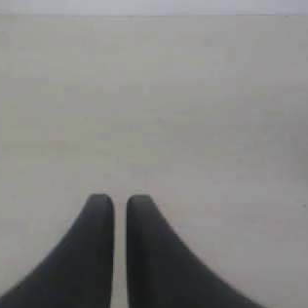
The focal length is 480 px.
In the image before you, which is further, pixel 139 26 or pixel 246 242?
pixel 139 26

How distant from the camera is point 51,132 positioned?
0.447m

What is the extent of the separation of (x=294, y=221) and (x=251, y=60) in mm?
261

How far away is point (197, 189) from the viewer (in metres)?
0.386

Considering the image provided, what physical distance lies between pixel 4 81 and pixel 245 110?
0.264 metres

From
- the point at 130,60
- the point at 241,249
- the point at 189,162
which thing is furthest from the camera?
the point at 130,60

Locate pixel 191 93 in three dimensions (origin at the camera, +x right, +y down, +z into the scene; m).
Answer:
(0.039, -0.063, 0.504)

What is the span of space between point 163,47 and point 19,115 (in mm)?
214

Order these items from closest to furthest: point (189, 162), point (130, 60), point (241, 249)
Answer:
point (241, 249) < point (189, 162) < point (130, 60)

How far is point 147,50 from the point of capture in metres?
0.589

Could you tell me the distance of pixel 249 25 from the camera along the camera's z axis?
0.645 metres

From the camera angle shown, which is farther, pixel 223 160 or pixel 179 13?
pixel 179 13

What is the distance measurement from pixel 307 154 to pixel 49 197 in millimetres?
221

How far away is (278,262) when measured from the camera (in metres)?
0.331

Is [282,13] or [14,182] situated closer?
[14,182]

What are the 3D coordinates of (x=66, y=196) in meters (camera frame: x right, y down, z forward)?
(-0.069, 0.033, 0.379)

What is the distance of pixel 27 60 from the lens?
22.33 inches

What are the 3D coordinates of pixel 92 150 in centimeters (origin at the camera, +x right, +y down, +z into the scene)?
(-5.5, -0.3, 42.6)

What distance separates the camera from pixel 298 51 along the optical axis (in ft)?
1.903

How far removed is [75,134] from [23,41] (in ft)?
0.747

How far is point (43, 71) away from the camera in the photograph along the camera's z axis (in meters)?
0.543

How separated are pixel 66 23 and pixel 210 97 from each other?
268 mm

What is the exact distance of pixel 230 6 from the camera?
669 mm
